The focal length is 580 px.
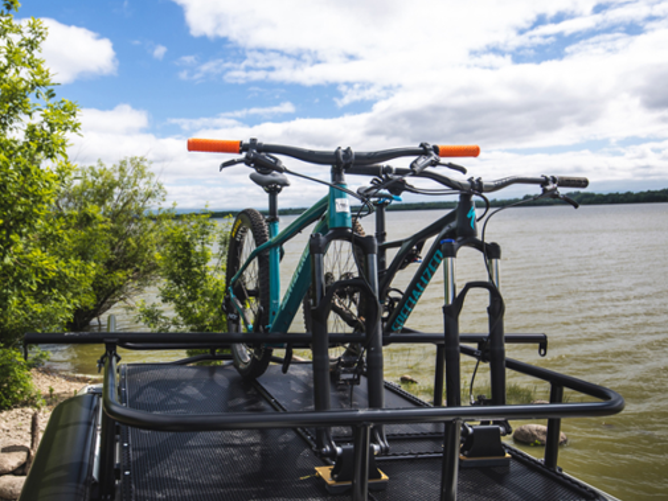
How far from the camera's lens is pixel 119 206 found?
14528 mm

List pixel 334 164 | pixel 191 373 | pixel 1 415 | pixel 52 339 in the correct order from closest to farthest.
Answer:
1. pixel 52 339
2. pixel 334 164
3. pixel 191 373
4. pixel 1 415

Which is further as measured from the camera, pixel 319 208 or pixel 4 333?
pixel 4 333

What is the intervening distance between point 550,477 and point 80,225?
12.5m

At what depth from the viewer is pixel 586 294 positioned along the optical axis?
67.4ft

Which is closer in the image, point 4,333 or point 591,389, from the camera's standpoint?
point 591,389

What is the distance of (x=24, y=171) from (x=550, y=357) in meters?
11.0

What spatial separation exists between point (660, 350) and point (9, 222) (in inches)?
529

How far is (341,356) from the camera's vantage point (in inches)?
174

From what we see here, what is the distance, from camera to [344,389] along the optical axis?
3.78 metres

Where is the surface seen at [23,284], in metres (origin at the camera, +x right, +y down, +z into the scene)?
(-3.21, 0.35, 5.82)

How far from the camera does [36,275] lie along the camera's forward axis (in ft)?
19.6

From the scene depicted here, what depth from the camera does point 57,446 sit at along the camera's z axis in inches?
85.3

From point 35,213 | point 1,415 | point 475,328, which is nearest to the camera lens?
point 35,213

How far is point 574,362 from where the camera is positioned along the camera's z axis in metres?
12.5

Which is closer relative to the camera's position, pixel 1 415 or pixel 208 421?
pixel 208 421

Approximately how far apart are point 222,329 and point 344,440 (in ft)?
22.7

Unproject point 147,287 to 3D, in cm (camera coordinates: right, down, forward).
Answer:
(-502, 100, 1533)

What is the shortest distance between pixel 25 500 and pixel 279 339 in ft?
3.88

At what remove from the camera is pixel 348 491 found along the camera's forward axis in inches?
82.6

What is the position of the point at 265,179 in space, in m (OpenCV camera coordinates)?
(-0.40, -0.41, 3.33)

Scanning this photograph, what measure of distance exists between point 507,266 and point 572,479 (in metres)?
25.9

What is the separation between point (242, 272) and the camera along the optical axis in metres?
4.73
